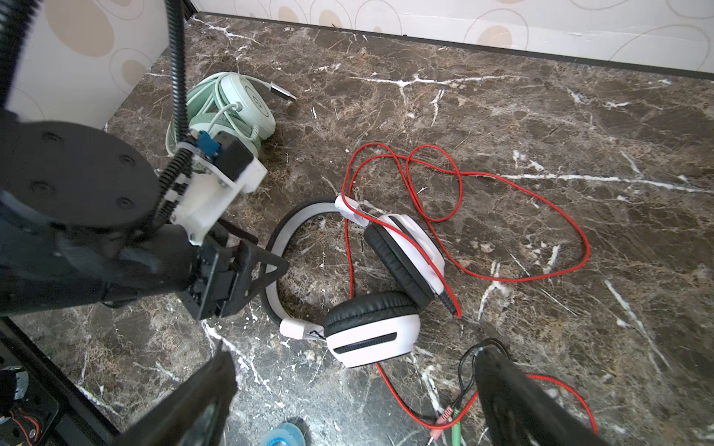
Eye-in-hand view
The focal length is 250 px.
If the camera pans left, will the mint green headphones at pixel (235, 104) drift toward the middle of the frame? Yes.
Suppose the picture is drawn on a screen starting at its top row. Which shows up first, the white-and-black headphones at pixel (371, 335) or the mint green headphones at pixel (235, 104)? The mint green headphones.
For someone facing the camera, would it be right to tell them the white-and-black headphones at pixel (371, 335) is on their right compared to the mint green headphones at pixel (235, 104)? No.
